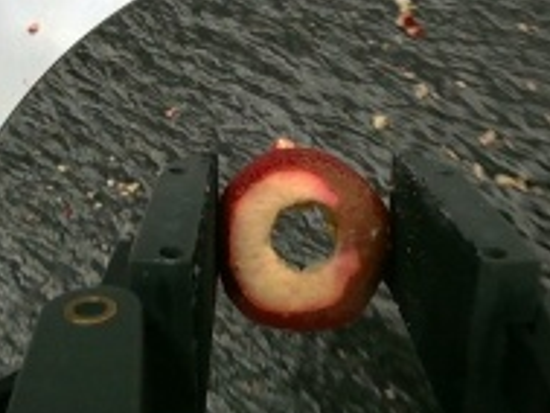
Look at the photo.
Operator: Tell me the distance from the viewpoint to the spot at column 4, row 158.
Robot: The z-distance from the camera to the spot at column 4, row 158 is 7.4 inches.
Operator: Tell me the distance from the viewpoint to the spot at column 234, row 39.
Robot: The z-distance from the camera to the spot at column 234, row 39 is 7.4 inches.
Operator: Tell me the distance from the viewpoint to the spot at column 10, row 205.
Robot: The z-distance from the camera to the spot at column 10, row 205 is 7.3 inches.
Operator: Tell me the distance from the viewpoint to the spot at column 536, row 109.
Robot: The z-distance from the camera to the spot at column 536, row 109 is 6.4 inches.
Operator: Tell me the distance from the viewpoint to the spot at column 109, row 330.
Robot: The z-distance from the camera to the spot at column 109, row 330 is 2.5 inches.
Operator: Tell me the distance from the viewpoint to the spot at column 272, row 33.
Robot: The z-distance from the camera to the spot at column 272, row 33 is 7.3 inches.
